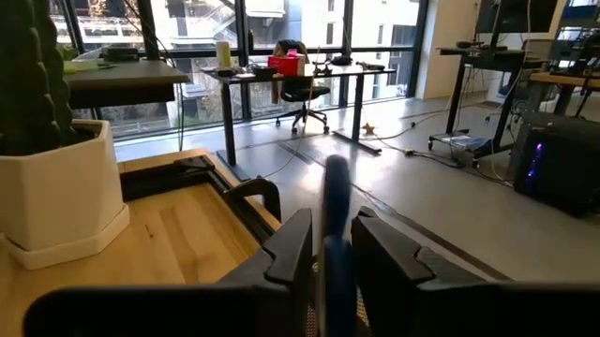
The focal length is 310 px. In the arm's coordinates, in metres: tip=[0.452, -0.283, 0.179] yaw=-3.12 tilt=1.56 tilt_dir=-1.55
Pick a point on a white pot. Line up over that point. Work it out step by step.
White pot: at (63, 209)
Spot straight below the gripper: (335, 221)
Offset right in the picture ~ -0.272 m
Offset up in the picture ~ 0.194 m
Picture right, in the arm's axes = (cos(yaw), sin(yaw)) = (cos(-3.12), sin(-3.12)) = (-1.000, -0.022)
Picture up, in the arm's axes = (-sin(yaw), cos(yaw)) = (0.022, -1.000)
Move = offset right * picture right + offset up * picture up = -0.272 * (-1.000, -0.022) + 0.194 * (0.022, -1.000) = (0.276, -0.188) m
Target = tip + move = (0.452, -0.283) + (0.276, -0.188) = (0.728, -0.471) m
Length of the move = sqrt(0.276**2 + (-0.188)**2) = 0.334 m
Lined up already (within 0.02 m)? 0.334 >= 0.02, so no
